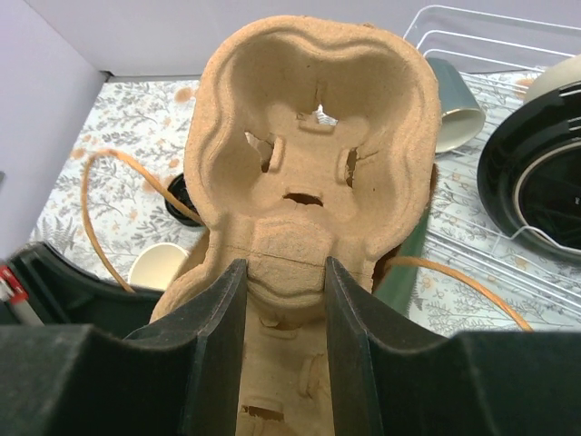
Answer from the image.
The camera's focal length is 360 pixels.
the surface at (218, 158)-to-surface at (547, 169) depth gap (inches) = 7.6
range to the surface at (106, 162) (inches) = 28.3
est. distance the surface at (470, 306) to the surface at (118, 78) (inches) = 33.3
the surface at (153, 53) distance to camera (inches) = 29.0
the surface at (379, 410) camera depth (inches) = 2.4
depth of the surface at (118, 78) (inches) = 32.1
